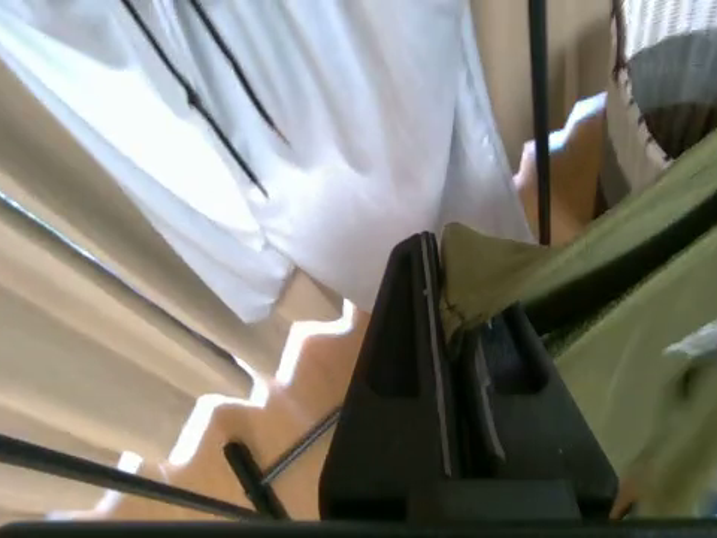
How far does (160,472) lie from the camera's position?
1106 millimetres

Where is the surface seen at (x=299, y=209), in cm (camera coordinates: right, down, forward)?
(-5.7, -5.8, 48.8)

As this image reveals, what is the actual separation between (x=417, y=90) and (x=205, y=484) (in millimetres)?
1027

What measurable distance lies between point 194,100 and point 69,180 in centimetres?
36.6

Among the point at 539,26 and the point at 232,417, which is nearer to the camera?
the point at 539,26

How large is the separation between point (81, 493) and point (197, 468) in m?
0.232

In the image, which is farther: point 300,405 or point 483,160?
point 300,405

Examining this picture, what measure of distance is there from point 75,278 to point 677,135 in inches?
47.15

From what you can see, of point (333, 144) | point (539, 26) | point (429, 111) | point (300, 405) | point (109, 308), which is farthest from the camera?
point (300, 405)

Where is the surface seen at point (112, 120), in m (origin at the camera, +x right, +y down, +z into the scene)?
(-0.221, -0.134, 0.461)

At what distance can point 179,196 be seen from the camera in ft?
1.676

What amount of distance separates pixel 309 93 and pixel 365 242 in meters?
0.167

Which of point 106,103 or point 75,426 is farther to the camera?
point 75,426

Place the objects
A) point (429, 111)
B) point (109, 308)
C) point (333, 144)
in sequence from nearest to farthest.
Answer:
point (429, 111) < point (333, 144) < point (109, 308)

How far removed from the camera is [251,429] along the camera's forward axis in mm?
1104

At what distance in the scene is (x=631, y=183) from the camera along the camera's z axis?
0.747 m

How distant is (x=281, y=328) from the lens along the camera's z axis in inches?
44.05

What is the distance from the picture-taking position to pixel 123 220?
0.730 meters

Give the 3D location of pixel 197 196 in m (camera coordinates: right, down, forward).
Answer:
(-0.159, -0.073, 0.504)

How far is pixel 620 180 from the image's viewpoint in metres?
0.799

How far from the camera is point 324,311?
1126 millimetres

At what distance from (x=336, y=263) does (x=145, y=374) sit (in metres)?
0.637

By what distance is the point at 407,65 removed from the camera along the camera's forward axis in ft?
0.924
